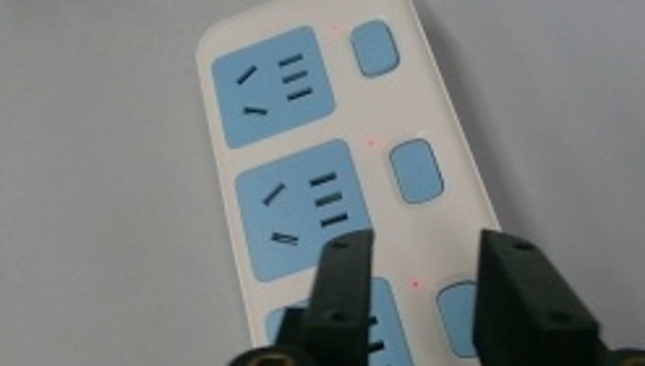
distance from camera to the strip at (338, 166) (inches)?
6.2 inches, roughly.
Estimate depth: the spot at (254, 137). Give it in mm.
The depth is 170 millimeters.
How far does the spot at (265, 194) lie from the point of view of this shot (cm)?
Its depth is about 16.1 centimeters.
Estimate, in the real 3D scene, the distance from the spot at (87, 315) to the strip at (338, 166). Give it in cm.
That's roughly 10.5 centimeters.
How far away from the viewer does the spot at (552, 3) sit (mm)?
Maybe 194 millimeters.
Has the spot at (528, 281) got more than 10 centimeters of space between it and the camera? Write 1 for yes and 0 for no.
0
